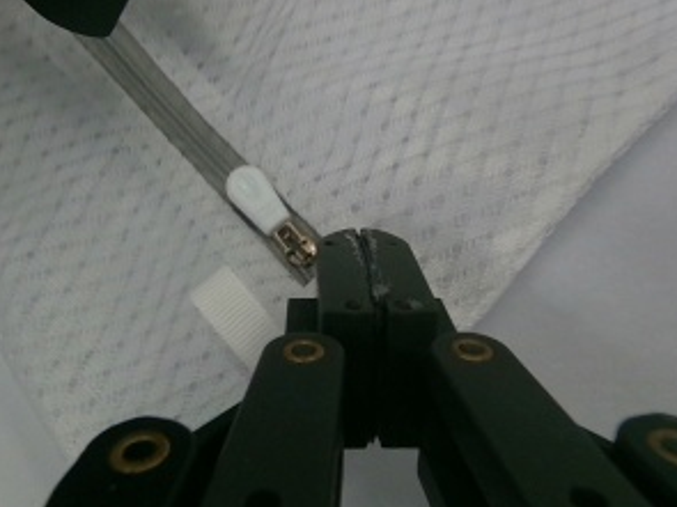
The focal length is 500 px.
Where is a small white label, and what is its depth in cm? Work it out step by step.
Location: (226, 303)
Endpoints: (217, 334), (257, 300)
Apparent size = √((257 − 217)² + (334 − 300)²) = 52 px
Actual size ≈ 1.1 cm
Depth = focal length × actual size ÷ apparent size = 500 × 1.1 ÷ 52 = 10.6 cm
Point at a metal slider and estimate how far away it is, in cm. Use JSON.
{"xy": [297, 244], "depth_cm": 11.2}
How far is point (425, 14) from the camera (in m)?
0.14
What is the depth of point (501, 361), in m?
0.07
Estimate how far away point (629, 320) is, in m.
0.10
